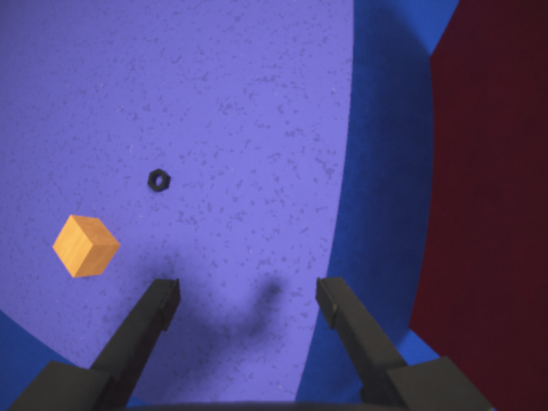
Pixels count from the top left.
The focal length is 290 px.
In this image, the depth of the cube located at (86, 246) is roughly 220 millimeters.
Of the nut located at (154, 178) and the surface at (500, 228), the more remote from the camera is the surface at (500, 228).
The photo places the surface at (75, 88) at a depth of 299 millimeters.
Of the surface at (174, 90) and the surface at (444, 145), the lower depth value goes to the surface at (174, 90).
In camera coordinates, the surface at (257, 204) has a depth of 247 millimeters.
The estimated depth of the surface at (127, 218) from the camera is 263 millimeters.
